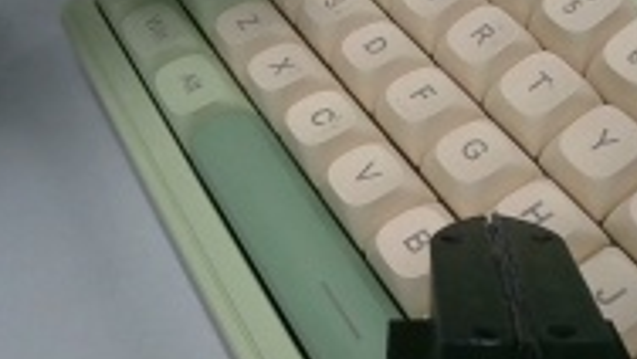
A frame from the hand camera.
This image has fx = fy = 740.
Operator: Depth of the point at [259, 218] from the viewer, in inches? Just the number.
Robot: 5.8
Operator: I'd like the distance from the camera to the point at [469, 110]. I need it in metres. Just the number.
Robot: 0.145
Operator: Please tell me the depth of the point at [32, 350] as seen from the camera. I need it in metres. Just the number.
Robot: 0.178
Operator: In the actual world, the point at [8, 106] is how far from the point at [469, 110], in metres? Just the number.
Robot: 0.150
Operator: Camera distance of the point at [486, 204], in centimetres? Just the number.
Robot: 13.1
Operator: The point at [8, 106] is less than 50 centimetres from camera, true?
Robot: Yes.
